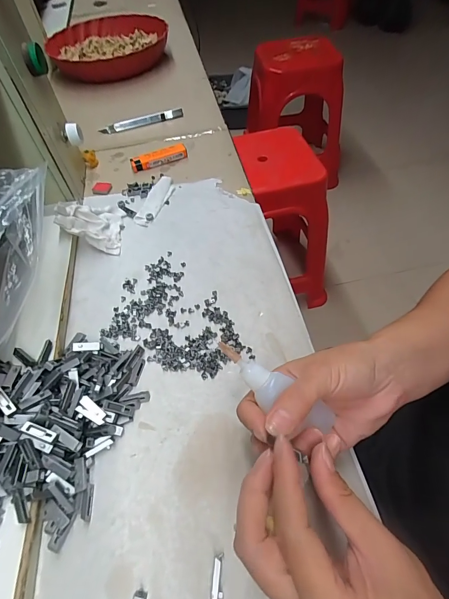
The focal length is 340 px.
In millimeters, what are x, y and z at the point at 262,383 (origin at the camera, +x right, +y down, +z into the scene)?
(25, 54, 217)

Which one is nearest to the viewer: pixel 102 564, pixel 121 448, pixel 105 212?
pixel 102 564

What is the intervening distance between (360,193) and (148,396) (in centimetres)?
163.3

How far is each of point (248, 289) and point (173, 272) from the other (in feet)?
0.273

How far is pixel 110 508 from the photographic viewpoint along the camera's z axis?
0.782 feet

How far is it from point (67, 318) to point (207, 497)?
0.210m

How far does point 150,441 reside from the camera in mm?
265

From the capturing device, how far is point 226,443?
0.260 metres

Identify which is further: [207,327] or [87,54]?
[87,54]

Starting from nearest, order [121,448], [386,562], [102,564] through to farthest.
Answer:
[386,562] < [102,564] < [121,448]

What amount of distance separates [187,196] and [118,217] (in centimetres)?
9.1

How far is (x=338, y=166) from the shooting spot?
1.521 meters

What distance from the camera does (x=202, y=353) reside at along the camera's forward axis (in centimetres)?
30.6

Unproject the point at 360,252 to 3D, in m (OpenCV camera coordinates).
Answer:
(0.533, -0.183, 1.339)

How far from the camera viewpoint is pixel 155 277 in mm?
365

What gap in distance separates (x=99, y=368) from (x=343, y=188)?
1.567m

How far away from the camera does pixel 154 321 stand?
0.332m

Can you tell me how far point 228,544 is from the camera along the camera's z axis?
0.736 ft

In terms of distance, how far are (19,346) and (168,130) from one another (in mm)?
414

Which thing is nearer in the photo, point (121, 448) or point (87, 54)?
point (121, 448)

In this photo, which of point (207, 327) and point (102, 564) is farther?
point (207, 327)

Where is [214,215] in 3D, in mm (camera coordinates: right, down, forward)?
(-12, -103, 418)

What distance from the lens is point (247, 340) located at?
31.2 centimetres
